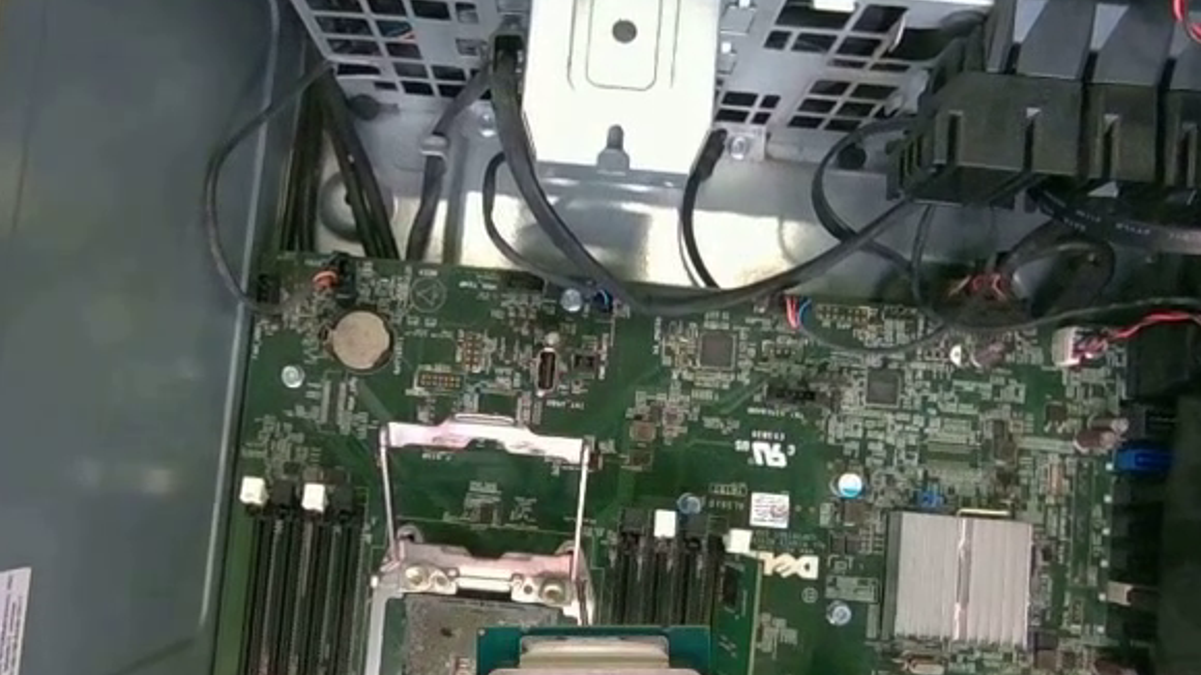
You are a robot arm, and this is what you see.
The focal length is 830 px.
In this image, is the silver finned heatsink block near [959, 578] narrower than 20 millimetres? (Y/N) N.
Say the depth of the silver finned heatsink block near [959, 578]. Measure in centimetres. 26.8 centimetres.
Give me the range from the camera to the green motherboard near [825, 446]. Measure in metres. 0.282 metres.
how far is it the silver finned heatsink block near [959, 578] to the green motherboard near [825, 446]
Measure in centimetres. 6.0 centimetres.
